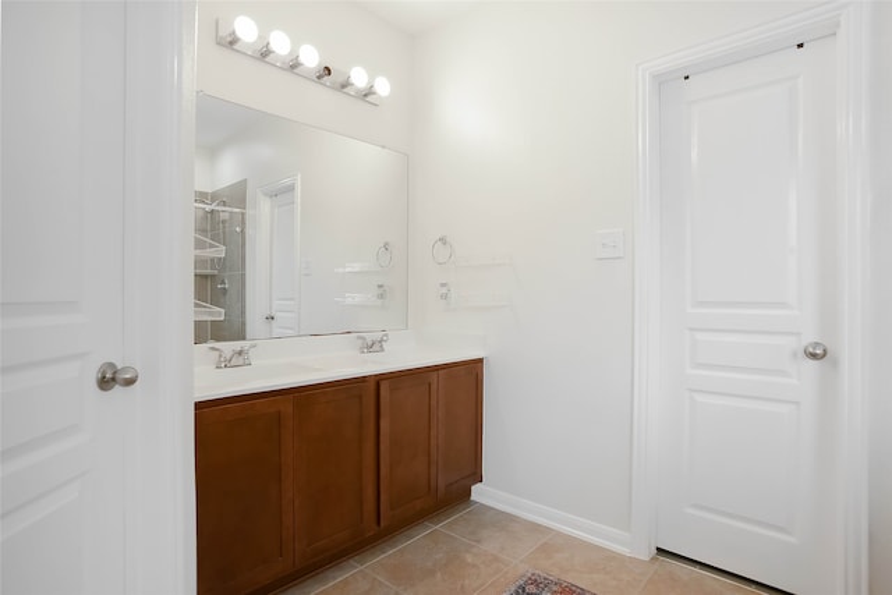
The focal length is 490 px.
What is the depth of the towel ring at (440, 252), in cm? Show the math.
Endpoints: (442, 235), (442, 265)
Actual span ≈ 17.1 cm
Span in the image = 265 - 235 = 30 px
Distance = focal length × actual span / span in the image = 490 × 17.1 / 30 = 279.3 cm
